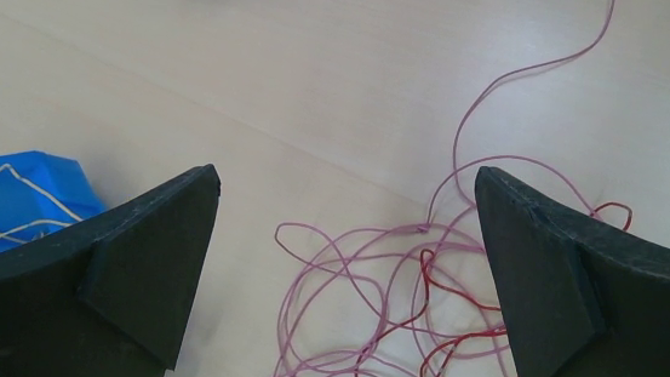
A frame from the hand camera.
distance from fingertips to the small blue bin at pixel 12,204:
25.5 centimeters
